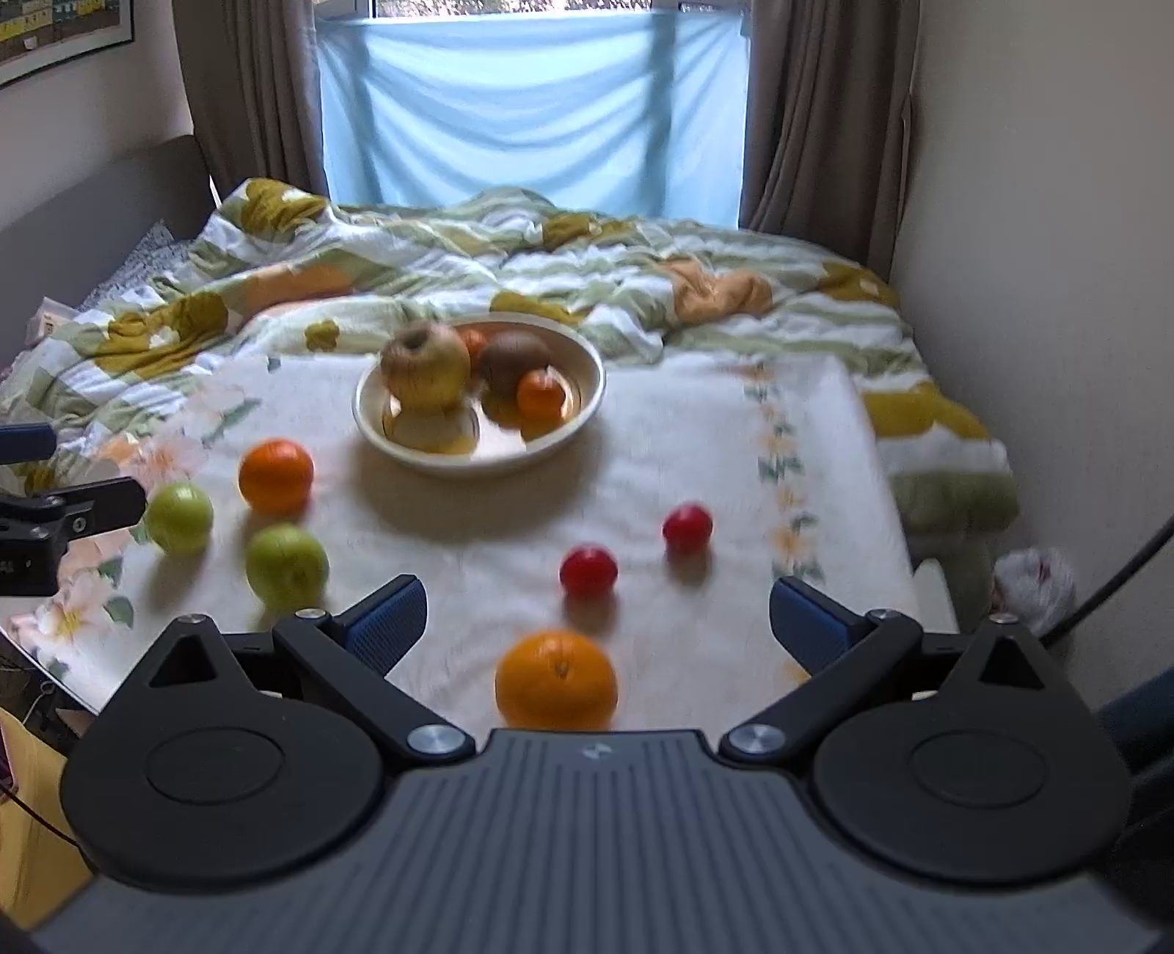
If objects in the photo were listed from top to bottom, which of the kiwi or the orange @ 556,680 would come earlier?
Answer:
The kiwi
Using the usual image convention with the origin at the top-left corner, which has a greater row index: the orange @ 556,680 or the kiwi?
Answer:
The orange
